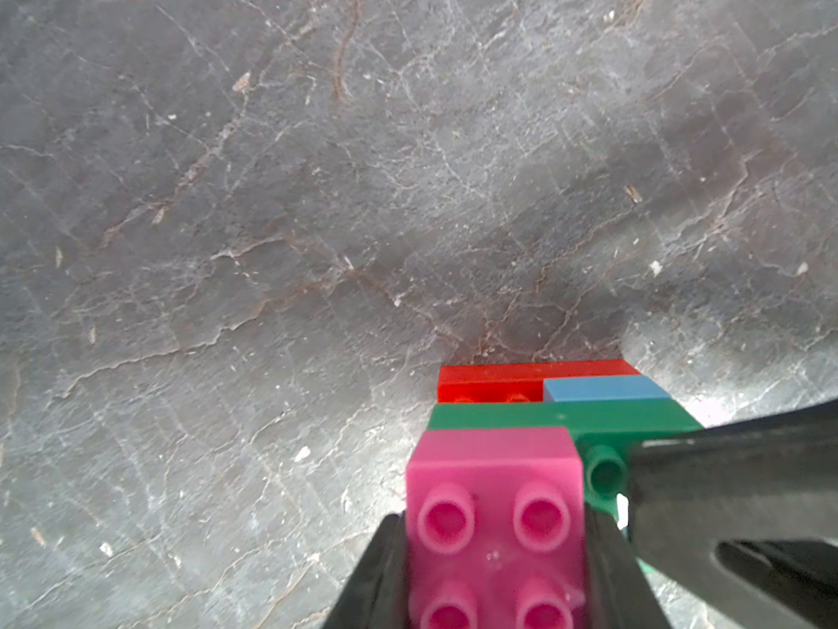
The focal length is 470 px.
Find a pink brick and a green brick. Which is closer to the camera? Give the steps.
Pink brick: pixel (492, 485), depth: about 8.2 cm
Green brick: pixel (605, 426), depth: about 10.5 cm
Comparison: 8.2 < 10.5
Closer to the camera: pink brick
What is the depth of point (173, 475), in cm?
15.5
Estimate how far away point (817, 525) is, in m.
0.077
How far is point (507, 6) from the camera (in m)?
0.150
